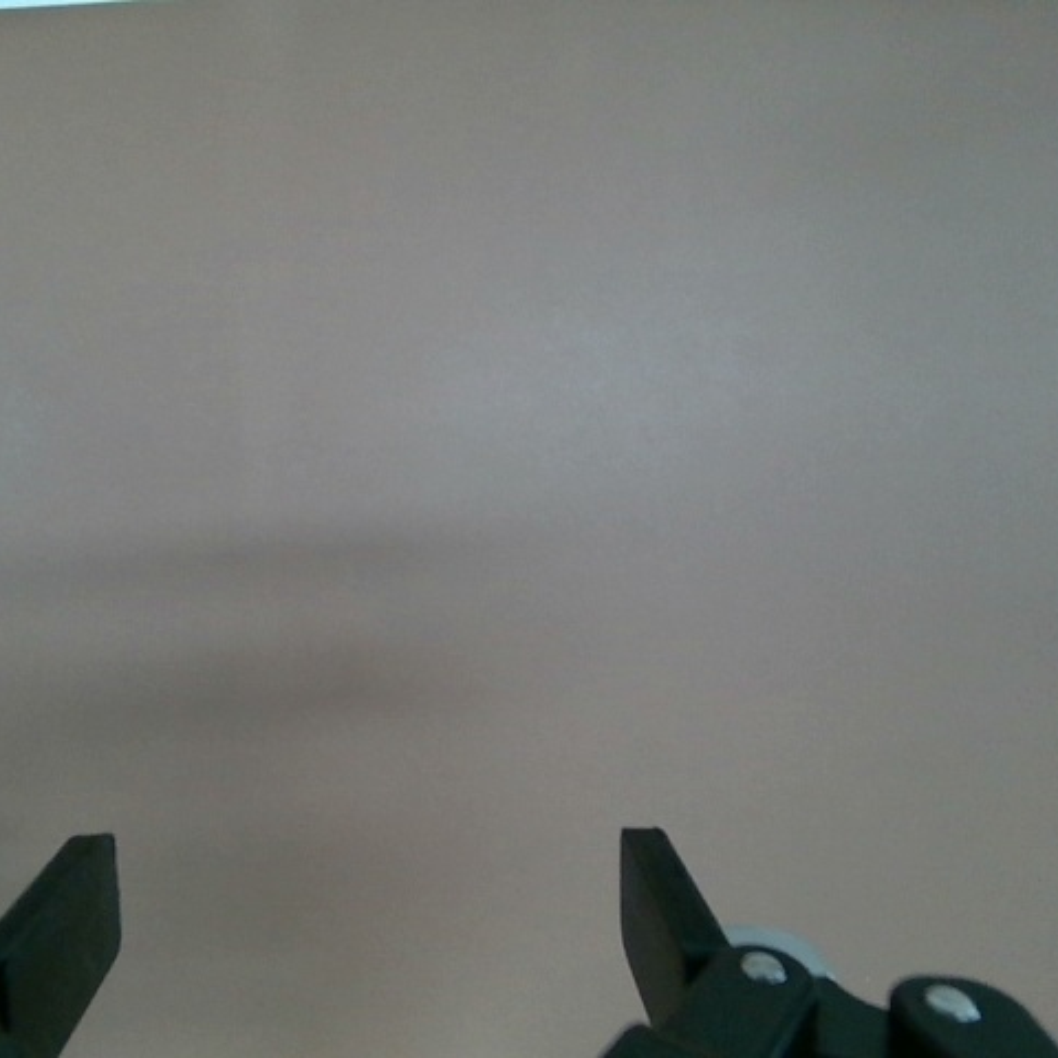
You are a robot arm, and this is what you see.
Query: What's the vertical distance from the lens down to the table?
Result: about 0.592 m
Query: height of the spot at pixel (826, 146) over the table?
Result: about 0.000 m
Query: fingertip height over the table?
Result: about 0.434 m
